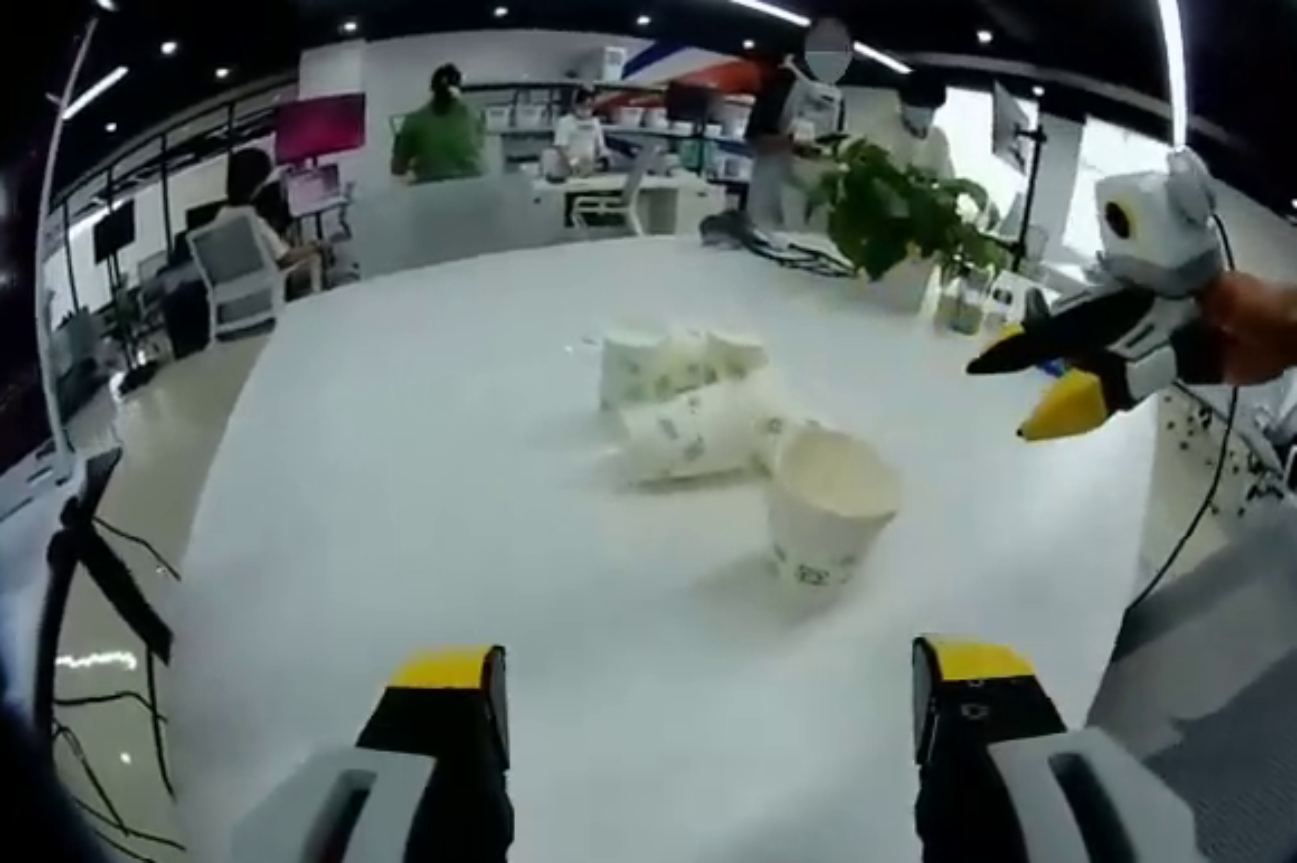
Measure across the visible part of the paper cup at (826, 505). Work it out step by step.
Real size ≈ 9.3 cm
Edges: (787, 585), (859, 441)
Size in pixels = √((859 − 787)² + (585 − 441)²) = 161 px
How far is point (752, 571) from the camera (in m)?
0.293
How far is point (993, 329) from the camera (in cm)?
79.5
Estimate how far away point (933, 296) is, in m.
0.944
